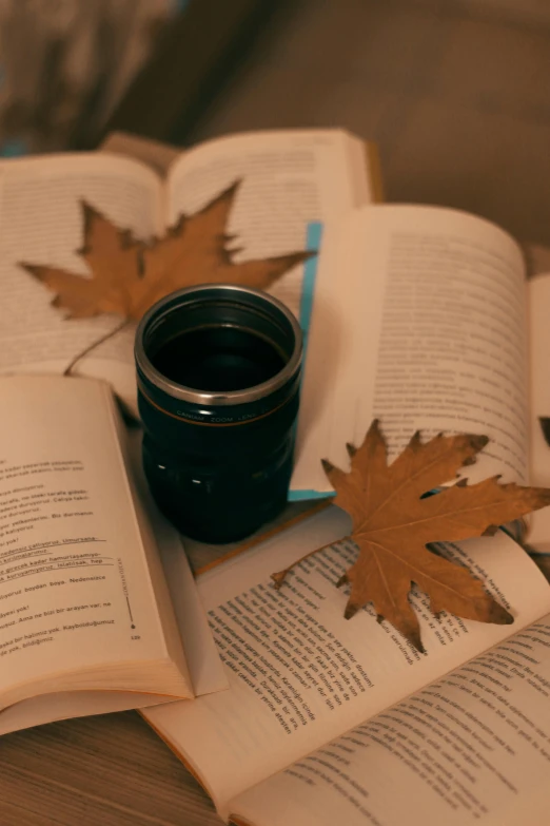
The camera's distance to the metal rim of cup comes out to 20.6 in.
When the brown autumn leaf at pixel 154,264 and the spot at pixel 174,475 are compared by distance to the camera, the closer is the spot at pixel 174,475.
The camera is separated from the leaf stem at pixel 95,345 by 25.1 in.
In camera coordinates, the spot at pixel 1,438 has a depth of 22.5 in.
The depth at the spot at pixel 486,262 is 26.7 in.
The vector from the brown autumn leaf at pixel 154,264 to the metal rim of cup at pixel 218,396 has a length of 6.5 in.
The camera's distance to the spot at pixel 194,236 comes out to 26.6 in.
